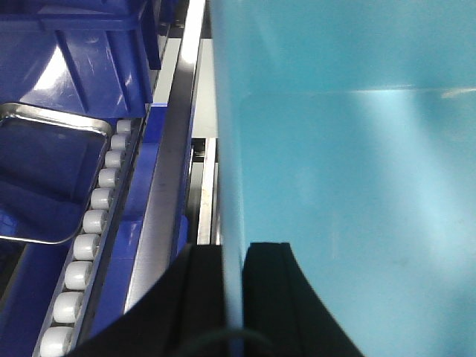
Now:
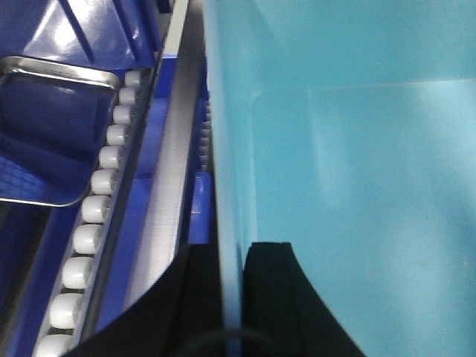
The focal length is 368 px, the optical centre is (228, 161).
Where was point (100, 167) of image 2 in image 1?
[91, 208]
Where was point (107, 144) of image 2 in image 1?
[98, 186]
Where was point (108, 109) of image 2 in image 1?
[99, 154]
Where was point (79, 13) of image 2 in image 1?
[79, 65]
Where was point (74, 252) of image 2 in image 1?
[64, 288]
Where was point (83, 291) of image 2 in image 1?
[73, 324]
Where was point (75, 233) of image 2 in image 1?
[66, 269]
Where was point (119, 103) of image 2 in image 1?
[110, 149]
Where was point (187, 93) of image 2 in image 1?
[176, 140]
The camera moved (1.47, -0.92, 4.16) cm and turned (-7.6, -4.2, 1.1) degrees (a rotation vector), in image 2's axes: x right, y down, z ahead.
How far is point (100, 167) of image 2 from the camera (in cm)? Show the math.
Same point in image 1: (91, 208)
Lens distortion: small
Without the rotation = (91, 208) rotated by (7.6, 4.2, -1.1) degrees = (122, 161)
Parallax in x = 122 - 100 = 22 px
Pixels from centre = 122 - 228 = -106 px
Depth = (focal length * move right - pixels from centre * move ahead) / parallax = (368 * 1.47 - (-106) * 4.16) / 22 = (540.96 - (-440.96)) / 22 = 981.92 / 22 = 44.6 cm
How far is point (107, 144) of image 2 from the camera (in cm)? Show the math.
Same point in image 1: (98, 186)
Lens distortion: small
Without the rotation = (98, 186) rotated by (7.6, 4.2, -1.1) degrees = (128, 139)
Parallax in x = 128 - 107 = 21 px
Pixels from centre = 128 - 228 = -100 px
Depth = (focal length * move right - pixels from centre * move ahead) / parallax = (368 * 1.47 - (-100) * 4.16) / 21 = (540.96 - (-416)) / 21 = 956.96 / 21 = 45.6 cm
